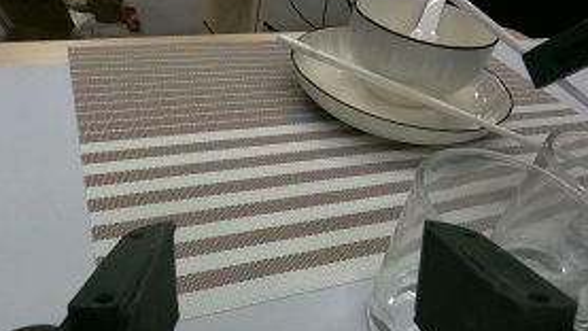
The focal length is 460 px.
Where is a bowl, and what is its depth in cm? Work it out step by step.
Position in the image: (438, 66)
Opposite edges: (353, 14), (482, 67)
Apparent span = sqrt((482 - 353)^2 + (67 - 14)^2) = 139 px
Physical span ≈ 10.4 cm
Depth = focal length * physical span / apparent span = 460 * 10.4 / 139 = 34.4 cm
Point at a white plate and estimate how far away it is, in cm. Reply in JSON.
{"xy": [349, 109], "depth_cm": 32.7}
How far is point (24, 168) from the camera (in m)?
0.278
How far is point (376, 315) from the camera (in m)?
0.216
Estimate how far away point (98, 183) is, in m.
0.276
